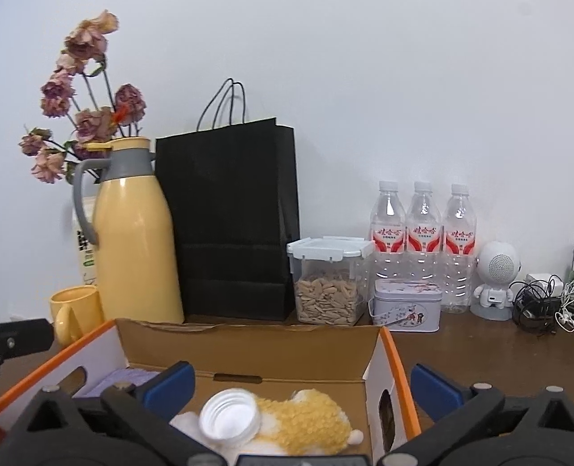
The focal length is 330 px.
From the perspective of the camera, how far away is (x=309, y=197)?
62.6 cm

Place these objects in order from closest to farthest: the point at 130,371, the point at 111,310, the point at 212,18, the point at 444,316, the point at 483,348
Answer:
the point at 130,371
the point at 483,348
the point at 111,310
the point at 444,316
the point at 212,18

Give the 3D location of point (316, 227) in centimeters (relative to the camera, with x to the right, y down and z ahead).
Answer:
(5.6, -1.1, 63.0)

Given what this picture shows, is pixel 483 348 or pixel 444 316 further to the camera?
pixel 444 316

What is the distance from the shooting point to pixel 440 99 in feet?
1.754

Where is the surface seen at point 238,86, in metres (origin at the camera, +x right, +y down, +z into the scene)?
(-0.099, -0.302, 0.631)

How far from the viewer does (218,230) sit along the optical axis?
22.14 inches

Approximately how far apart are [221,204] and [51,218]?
0.676 m

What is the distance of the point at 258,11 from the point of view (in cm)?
59.7

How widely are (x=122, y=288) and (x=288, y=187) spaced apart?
0.311 meters

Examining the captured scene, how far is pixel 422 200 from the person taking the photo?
54.8cm

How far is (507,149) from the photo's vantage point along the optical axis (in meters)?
0.511

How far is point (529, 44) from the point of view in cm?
45.9

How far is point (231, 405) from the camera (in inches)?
7.80

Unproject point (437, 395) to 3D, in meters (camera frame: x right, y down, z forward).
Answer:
(0.053, 0.055, 0.097)

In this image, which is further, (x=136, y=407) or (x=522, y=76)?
(x=522, y=76)

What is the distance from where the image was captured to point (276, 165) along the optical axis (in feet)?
1.667

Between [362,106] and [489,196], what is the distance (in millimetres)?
286

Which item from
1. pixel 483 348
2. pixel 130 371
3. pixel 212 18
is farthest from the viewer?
pixel 212 18

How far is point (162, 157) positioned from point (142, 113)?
96 millimetres

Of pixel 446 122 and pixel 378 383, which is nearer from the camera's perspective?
pixel 378 383

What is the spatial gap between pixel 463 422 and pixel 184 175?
58.3cm

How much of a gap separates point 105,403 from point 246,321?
490mm
